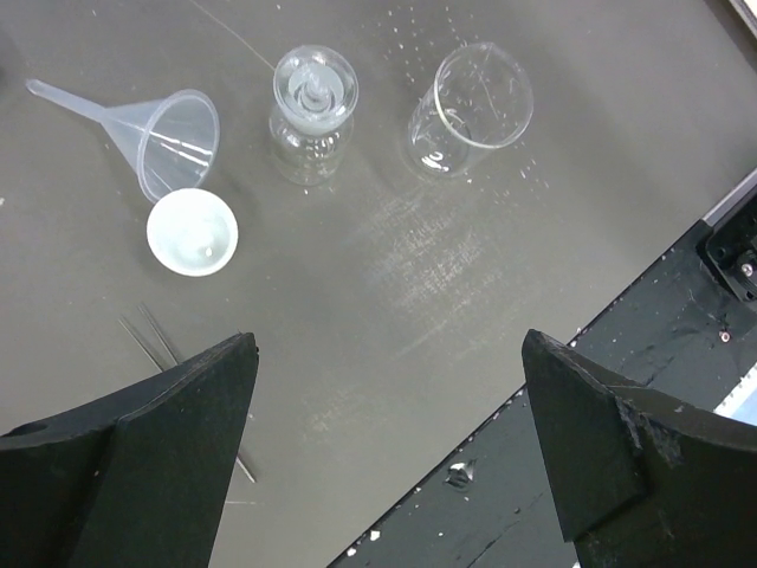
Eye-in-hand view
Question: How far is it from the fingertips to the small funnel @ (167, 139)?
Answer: 19.5 centimeters

